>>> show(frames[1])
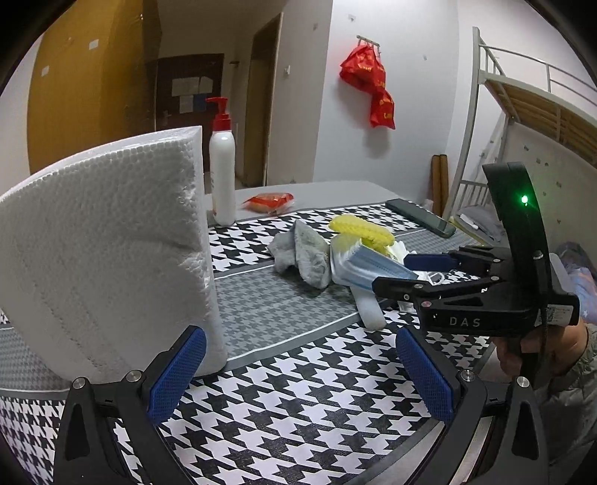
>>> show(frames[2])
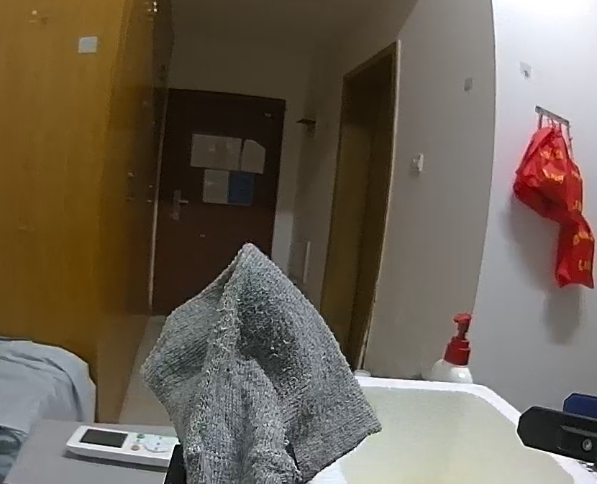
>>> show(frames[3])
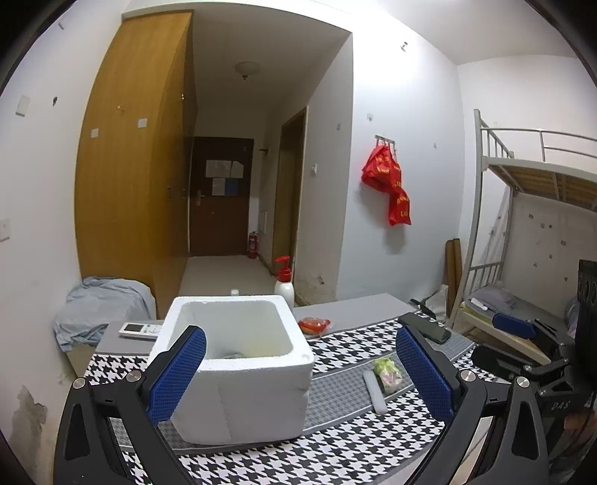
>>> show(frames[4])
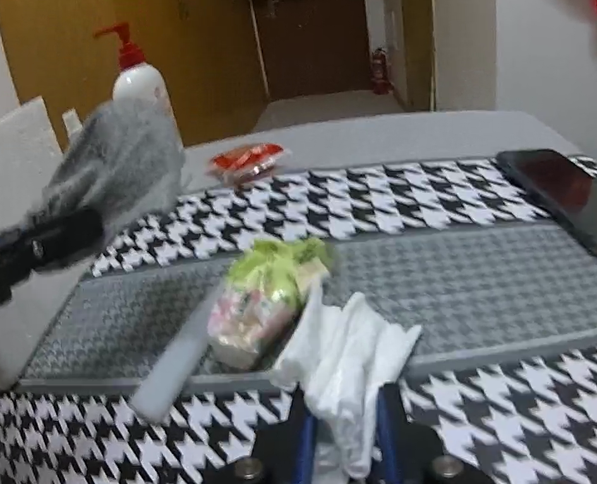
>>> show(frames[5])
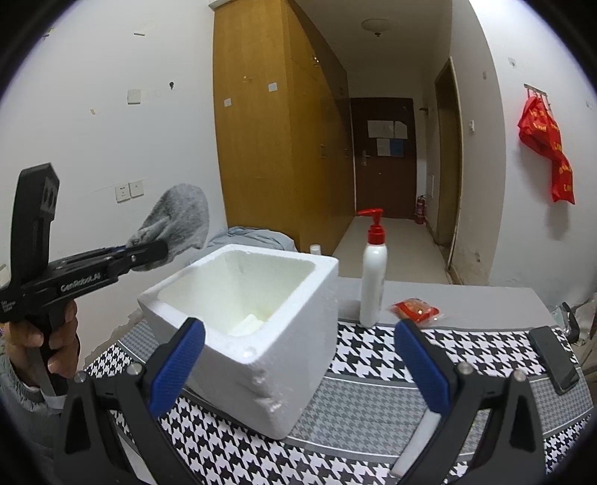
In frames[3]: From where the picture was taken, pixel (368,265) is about 170.8 cm away.
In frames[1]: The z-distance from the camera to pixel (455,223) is 124.7 cm.
